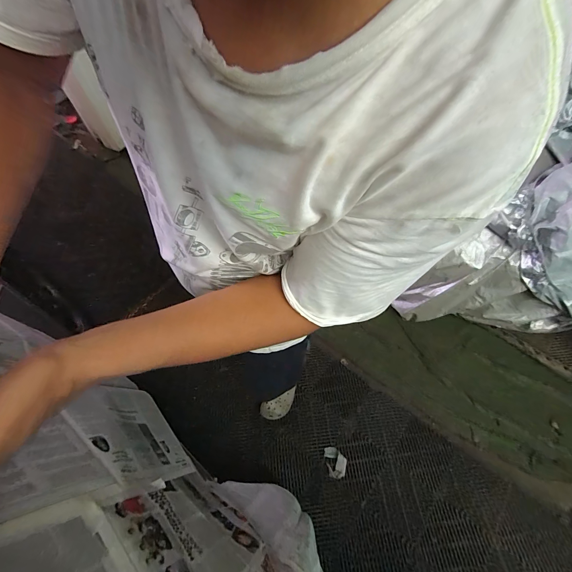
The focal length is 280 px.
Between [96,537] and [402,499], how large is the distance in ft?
3.806

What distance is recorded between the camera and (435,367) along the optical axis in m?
1.400

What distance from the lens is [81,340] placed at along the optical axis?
0.809 feet

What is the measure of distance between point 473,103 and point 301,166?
0.097m

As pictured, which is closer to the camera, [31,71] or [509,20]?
[509,20]

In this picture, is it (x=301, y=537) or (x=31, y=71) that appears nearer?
(x=31, y=71)

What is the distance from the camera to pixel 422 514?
1.063 metres

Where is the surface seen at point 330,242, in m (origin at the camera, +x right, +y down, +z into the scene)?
(0.038, -0.037, 0.240)

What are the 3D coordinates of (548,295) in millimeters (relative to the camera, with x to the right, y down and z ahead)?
(1001, 34, 1068)

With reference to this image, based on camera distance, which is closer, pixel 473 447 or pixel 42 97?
pixel 42 97

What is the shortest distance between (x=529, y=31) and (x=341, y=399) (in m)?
1.355

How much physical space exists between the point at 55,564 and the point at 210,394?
1.099 meters

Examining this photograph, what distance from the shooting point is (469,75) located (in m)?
0.139

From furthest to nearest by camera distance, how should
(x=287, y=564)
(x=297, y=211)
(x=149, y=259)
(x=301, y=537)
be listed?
(x=149, y=259), (x=301, y=537), (x=287, y=564), (x=297, y=211)

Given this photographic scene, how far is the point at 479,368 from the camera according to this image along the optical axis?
4.540 ft

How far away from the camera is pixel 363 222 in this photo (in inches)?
8.47

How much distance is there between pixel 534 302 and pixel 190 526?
1370 millimetres

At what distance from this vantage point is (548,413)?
4.043ft

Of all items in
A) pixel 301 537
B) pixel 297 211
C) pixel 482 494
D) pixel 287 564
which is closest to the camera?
pixel 297 211

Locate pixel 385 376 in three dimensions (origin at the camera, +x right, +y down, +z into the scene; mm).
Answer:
(495, 451, 1399)

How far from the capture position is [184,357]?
0.280 m

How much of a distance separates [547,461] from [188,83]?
1689mm

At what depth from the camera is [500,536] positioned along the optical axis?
1020mm
